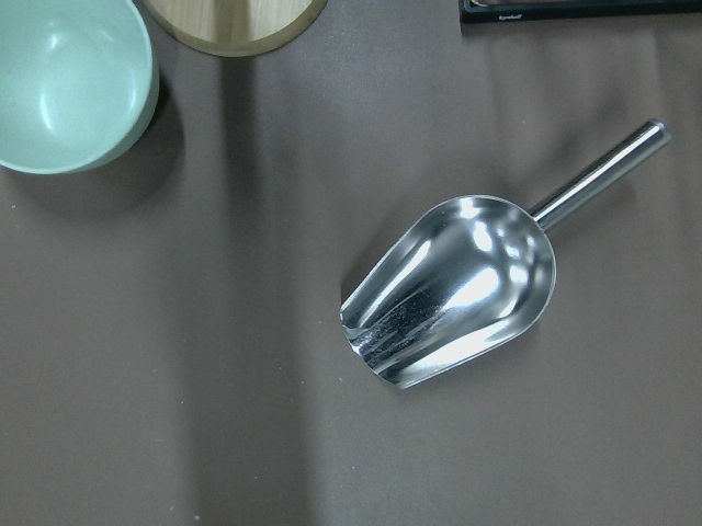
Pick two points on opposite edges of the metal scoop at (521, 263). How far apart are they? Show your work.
Physical span: about 7.9 cm
Edges: (488, 196), (544, 309)
Apparent span = sqrt((544 - 488)^2 + (309 - 196)^2) = 126 px
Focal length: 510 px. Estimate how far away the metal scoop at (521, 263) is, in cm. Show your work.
Distance = focal length * physical span / apparent span = 510 * 7.9 / 126 = 32.0 cm
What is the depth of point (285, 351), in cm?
36.2
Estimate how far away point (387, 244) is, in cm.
36.2
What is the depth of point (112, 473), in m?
0.364
